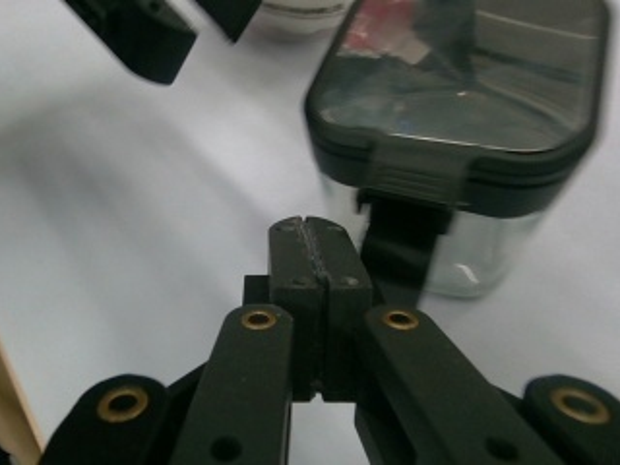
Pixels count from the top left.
Looking at this photo, what's the depth of the spot at 599,53, in mm? Return JSON.
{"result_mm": 119}

From the camera, how far is the spot at 132,314, in mm? Return JSON.
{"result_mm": 190}

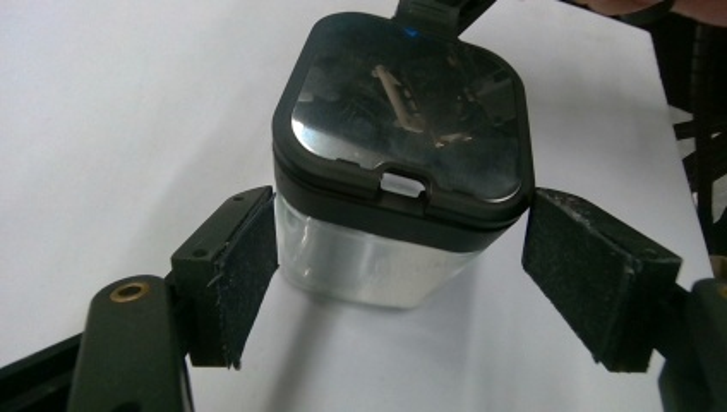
Looking at this photo, what's the depth of the spot at 693,265, in mm? Return JSON.
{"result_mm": 210}

From the camera, how far is the lid near 403,112, in mm? Return JSON.
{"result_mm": 111}

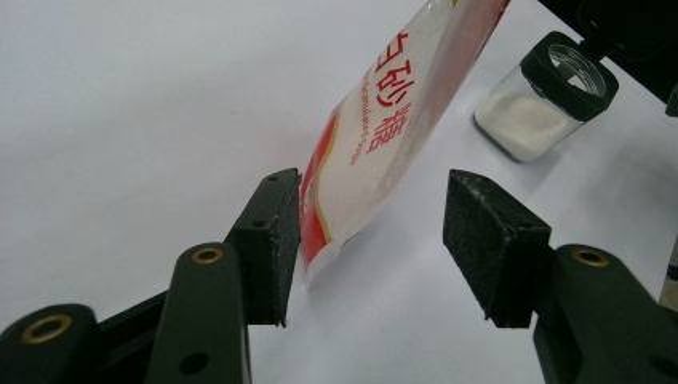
Looking at this photo, what's the depth of the spot at 247,103, in mm? Return JSON.
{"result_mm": 261}

From the camera, how far is the spot at 411,48, in mm? Return JSON.
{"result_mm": 158}

